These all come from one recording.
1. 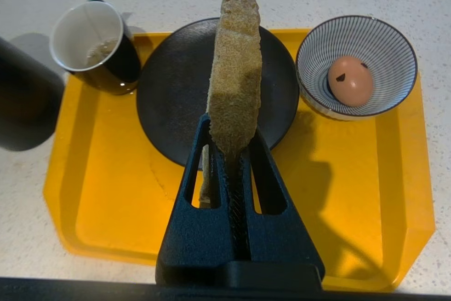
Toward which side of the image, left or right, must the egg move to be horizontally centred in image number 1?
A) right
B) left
B)
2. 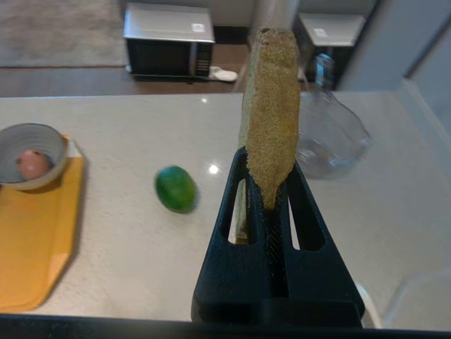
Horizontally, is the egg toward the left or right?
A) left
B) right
A)
